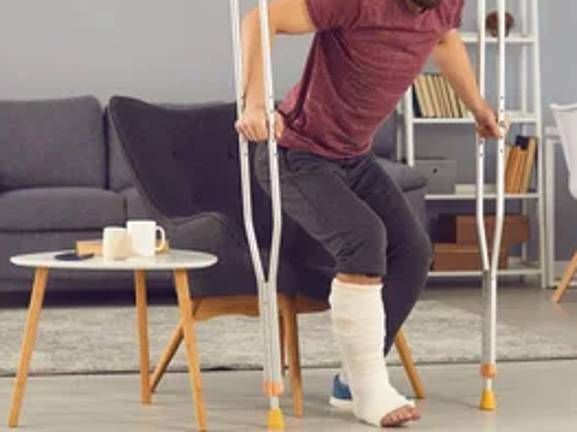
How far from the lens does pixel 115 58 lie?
7.96m

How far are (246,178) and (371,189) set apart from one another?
1.06 ft

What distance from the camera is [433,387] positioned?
5037 millimetres

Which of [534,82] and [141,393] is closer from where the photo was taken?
[141,393]

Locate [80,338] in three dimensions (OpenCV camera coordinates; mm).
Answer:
(-692, 407, 6077)

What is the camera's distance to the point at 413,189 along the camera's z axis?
7288 millimetres

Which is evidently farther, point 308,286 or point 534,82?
point 534,82

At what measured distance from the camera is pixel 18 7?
7866mm

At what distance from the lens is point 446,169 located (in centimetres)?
781

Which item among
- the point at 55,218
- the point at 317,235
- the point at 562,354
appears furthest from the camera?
the point at 55,218

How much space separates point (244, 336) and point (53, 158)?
5.97 ft

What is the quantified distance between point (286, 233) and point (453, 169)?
3325mm

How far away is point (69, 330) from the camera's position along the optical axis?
6.33 metres

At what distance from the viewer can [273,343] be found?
174 inches

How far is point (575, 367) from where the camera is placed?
5.45m

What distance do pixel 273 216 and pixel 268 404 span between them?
0.54 m

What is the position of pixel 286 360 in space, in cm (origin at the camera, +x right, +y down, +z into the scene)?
(-1, 41, 517)

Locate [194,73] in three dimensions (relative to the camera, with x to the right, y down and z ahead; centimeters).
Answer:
(-42, -63, 800)

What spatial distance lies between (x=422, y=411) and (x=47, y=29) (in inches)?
149

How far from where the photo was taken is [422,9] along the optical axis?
14.2 ft

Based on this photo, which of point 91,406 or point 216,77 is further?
point 216,77

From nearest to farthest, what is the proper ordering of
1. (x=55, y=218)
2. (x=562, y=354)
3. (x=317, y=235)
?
(x=317, y=235), (x=562, y=354), (x=55, y=218)

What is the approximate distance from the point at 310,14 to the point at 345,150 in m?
0.37
